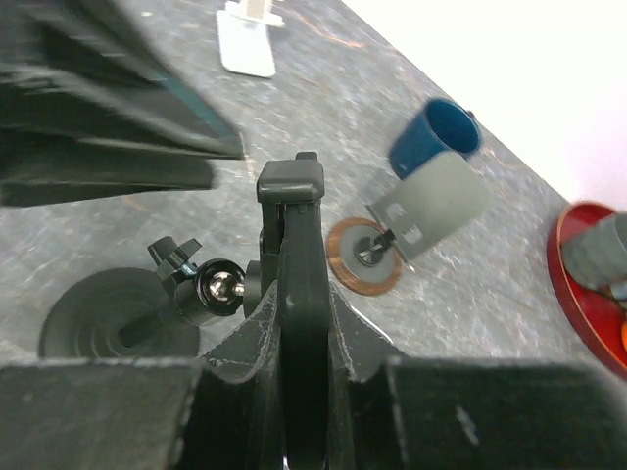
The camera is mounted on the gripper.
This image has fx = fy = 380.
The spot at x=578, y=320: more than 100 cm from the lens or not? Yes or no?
no

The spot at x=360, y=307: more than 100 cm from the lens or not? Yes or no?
no

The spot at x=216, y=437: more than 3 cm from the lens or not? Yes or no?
yes

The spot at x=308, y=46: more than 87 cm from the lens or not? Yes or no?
no

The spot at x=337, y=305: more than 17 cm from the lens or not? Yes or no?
no

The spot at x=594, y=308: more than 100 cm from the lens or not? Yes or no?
no

